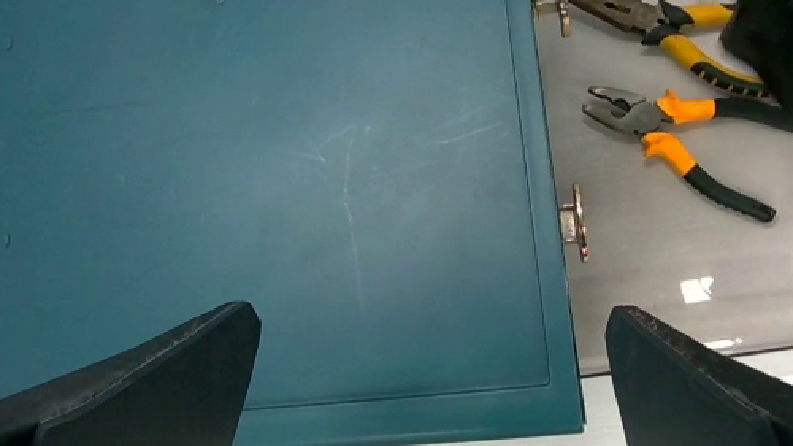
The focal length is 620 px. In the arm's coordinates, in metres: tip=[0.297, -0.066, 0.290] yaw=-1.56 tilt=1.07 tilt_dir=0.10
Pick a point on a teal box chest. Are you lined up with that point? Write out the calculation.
Teal box chest: pixel (240, 126)
Where the gripper would land if lowered straight down: (461, 326)
Offset right in the picture ≈ -0.080 m
Offset up in the picture ≈ 0.071 m
Picture right, in the arm's axes = (cos(yaw), sin(yaw)) = (cos(-1.56), sin(-1.56)) = (0.011, -1.000)
Picture up, in the arm's axes = (-sin(yaw), cos(yaw)) = (1.000, 0.011)
Move = offset right · picture right + offset up · picture up = -0.080 · (0.011, -1.000) + 0.071 · (1.000, 0.011) = (0.070, 0.081) m
New position = tip + move = (0.297, -0.066) + (0.070, 0.081) = (0.367, 0.015) m
Distance to move = √(0.070² + 0.081²) = 0.107 m
Lined up (within 0.02 m)? 0.107 ≥ 0.02, so no
